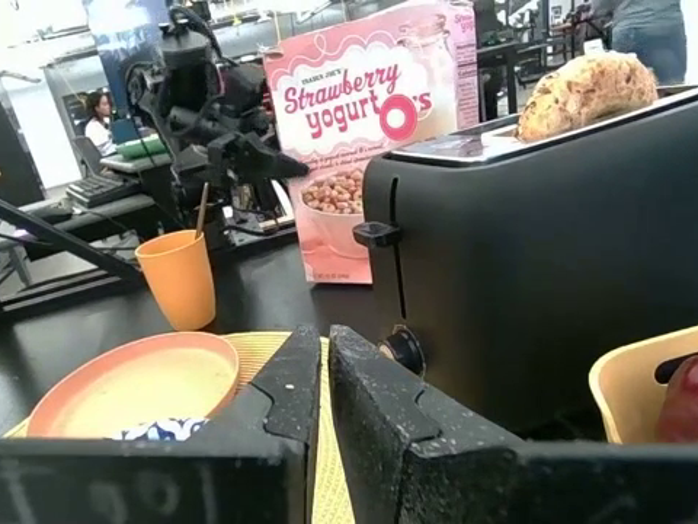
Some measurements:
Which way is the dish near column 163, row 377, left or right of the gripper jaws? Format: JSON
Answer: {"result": "left"}
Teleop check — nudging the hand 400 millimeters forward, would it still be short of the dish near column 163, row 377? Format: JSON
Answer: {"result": false}
